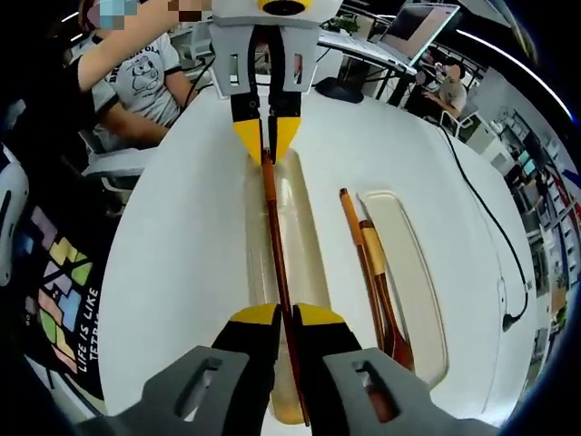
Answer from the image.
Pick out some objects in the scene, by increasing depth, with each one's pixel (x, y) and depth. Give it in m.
beige rectangular tray: [306, 278]; 0.150 m
beige rectangular tray: [412, 293]; 0.151 m

